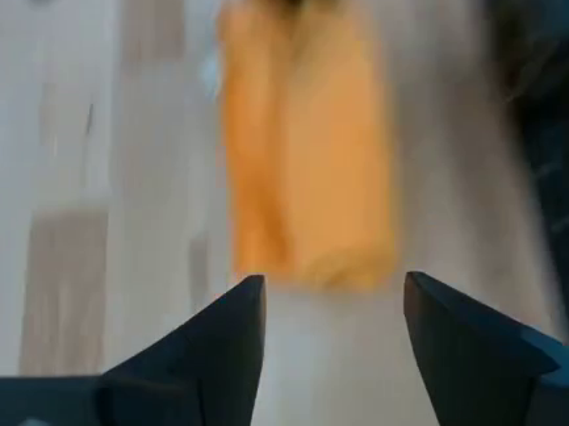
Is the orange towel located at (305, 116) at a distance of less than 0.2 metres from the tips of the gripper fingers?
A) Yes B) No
A
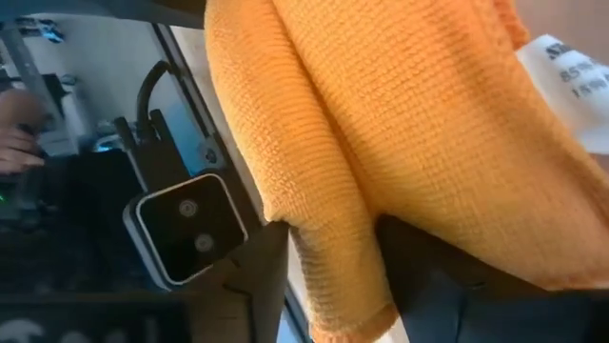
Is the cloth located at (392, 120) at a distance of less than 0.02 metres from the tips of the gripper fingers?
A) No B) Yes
A
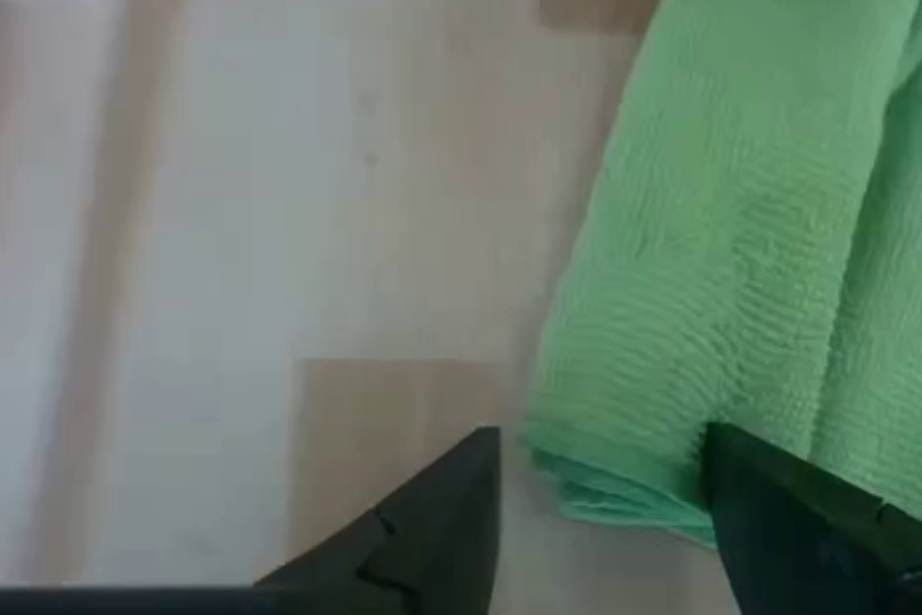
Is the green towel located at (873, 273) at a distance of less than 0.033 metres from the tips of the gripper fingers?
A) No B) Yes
A
